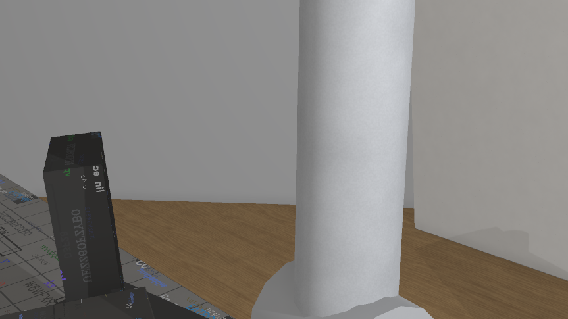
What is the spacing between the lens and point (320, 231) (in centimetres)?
31.0

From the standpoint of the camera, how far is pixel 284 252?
296.5cm

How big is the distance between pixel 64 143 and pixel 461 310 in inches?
82.85

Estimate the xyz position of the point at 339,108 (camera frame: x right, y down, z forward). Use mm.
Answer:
(22, -21, 295)

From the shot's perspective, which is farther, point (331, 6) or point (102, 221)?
point (102, 221)

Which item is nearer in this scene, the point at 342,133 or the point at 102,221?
the point at 342,133

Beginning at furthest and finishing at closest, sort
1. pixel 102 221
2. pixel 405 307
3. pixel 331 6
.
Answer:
pixel 102 221 → pixel 405 307 → pixel 331 6

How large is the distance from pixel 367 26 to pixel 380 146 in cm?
4.9

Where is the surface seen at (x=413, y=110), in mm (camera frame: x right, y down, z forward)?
(518, -197, 2931)

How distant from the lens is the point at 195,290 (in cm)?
270.4

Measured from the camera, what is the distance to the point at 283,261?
2.884 m

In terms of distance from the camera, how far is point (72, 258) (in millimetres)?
482

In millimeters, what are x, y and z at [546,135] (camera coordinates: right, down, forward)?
(888, -82, 2483)

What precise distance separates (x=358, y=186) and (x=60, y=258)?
0.257 meters

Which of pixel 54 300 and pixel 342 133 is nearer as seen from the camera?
pixel 342 133

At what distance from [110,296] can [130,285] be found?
234 millimetres

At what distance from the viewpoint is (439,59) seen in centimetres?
276.3

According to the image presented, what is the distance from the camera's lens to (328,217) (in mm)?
307

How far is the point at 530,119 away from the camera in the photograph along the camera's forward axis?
2.516 m

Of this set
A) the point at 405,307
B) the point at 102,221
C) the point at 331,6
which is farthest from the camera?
the point at 102,221

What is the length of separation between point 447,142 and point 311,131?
2.606m

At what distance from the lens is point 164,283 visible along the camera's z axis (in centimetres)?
71.1
